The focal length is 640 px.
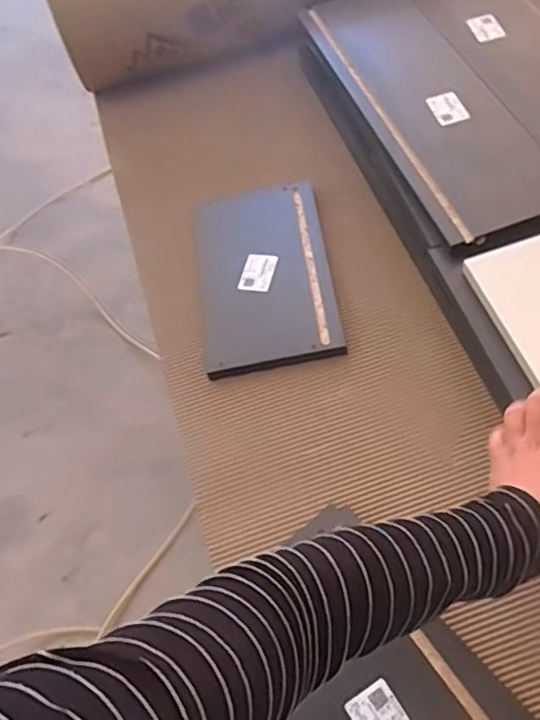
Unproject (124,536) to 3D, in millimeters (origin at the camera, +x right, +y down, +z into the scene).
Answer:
(-353, 435, 1589)

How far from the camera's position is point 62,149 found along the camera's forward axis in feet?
7.241

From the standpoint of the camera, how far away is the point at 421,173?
0.785 meters

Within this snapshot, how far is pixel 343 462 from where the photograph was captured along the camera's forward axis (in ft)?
2.450

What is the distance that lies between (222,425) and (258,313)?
0.494 ft

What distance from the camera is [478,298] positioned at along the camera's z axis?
2.308 feet

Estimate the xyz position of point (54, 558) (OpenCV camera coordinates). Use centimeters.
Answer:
(-50.4, 46.9, 153.4)

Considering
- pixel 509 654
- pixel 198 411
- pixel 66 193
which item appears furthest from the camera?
pixel 66 193

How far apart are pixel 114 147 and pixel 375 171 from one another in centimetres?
42.8

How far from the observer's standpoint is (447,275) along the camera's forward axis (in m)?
0.742

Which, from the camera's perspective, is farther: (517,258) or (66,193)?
(66,193)

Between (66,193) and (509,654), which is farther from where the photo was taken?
(66,193)

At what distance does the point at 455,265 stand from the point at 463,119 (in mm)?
227

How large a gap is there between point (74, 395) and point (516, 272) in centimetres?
136.5

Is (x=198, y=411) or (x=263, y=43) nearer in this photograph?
(x=198, y=411)

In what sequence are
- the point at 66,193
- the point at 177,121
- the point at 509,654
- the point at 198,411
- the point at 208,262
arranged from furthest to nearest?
the point at 66,193 > the point at 177,121 > the point at 208,262 > the point at 198,411 > the point at 509,654

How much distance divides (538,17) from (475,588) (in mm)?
826

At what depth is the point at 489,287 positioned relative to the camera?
71.2 centimetres

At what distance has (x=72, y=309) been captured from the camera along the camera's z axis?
194.8 cm

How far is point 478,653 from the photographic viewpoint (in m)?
0.543

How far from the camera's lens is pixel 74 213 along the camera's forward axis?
2.143 metres

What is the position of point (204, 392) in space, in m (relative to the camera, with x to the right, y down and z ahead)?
(-0.078, 0.040, 0.783)

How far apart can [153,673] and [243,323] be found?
0.586 meters
